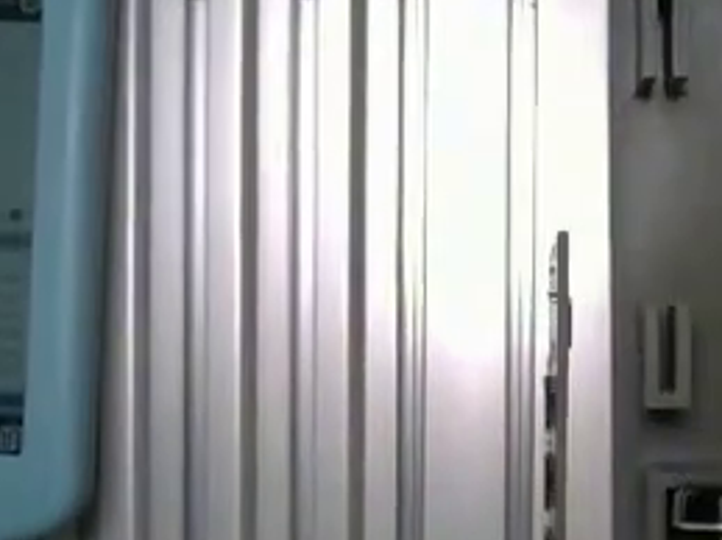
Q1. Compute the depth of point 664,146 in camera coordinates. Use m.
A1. Its depth is about 0.384 m.

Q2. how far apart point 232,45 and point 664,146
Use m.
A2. 0.161 m or so.

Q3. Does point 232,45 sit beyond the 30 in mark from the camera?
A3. No

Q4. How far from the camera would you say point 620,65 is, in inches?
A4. Roughly 15.4 in.

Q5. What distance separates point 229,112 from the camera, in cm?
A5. Looks like 41.6 cm.

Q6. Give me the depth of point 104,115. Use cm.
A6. Point 104,115 sits about 39.8 cm away.

